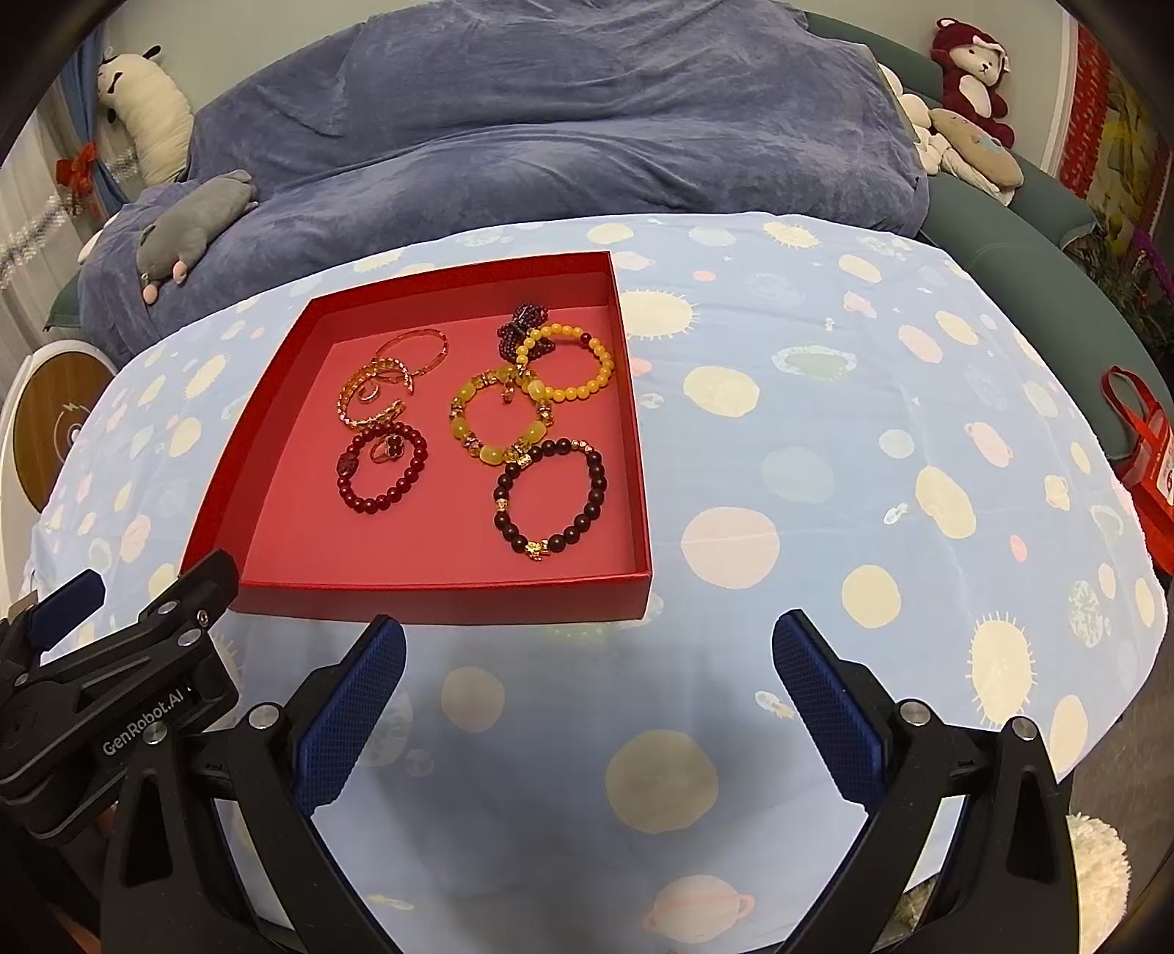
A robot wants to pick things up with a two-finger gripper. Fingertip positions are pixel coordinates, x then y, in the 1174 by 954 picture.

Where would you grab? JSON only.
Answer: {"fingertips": [[326, 430], [431, 382]]}

